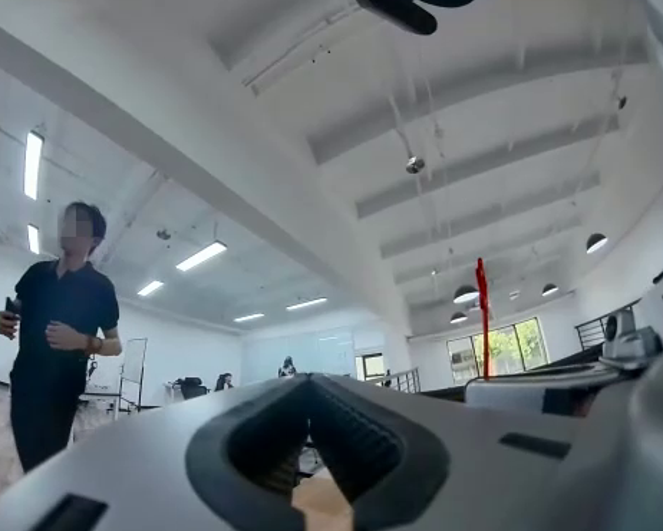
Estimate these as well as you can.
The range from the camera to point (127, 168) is 193.5 cm.
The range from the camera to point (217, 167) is 108.7 cm.
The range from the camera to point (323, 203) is 249.9 cm.
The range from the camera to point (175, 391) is 457.9 cm.
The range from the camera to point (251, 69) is 142.3 cm.
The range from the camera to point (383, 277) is 470.2 cm.
